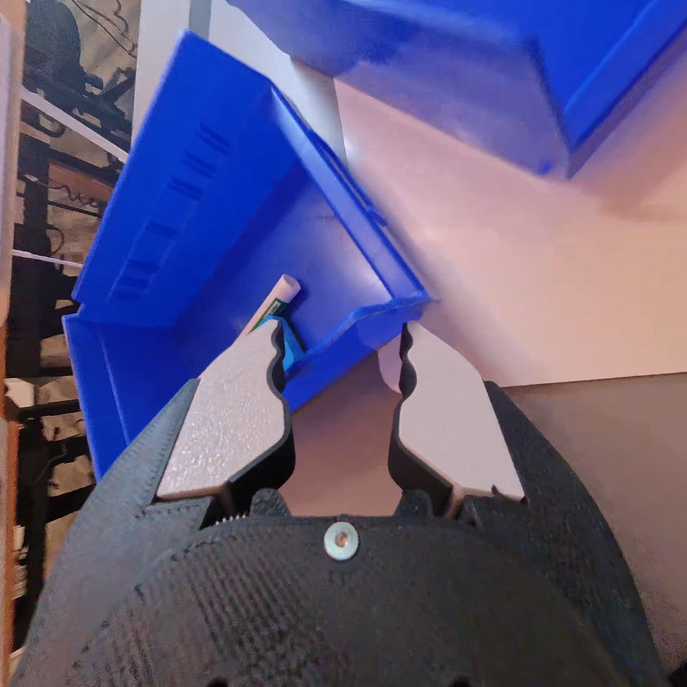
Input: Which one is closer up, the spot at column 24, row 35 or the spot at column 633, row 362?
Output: the spot at column 633, row 362
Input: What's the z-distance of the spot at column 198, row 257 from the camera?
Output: ~29.5 cm
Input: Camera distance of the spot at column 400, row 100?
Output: ~18.7 cm
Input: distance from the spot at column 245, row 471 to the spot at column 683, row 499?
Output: ~19.1 cm
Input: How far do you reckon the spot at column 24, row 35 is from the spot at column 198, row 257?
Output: ~21.1 cm
